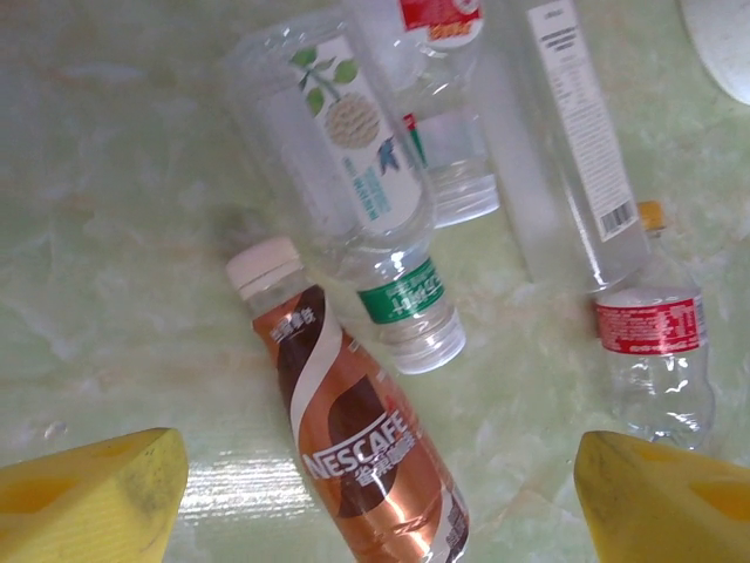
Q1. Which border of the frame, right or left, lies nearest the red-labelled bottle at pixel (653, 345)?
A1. Right

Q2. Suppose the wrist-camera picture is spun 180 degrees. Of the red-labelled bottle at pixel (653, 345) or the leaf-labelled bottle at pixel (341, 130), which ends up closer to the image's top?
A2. The red-labelled bottle

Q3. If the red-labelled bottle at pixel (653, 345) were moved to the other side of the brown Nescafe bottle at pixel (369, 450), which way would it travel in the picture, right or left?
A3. Left

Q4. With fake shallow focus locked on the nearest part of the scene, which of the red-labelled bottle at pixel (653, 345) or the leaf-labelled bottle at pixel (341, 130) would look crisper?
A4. The leaf-labelled bottle

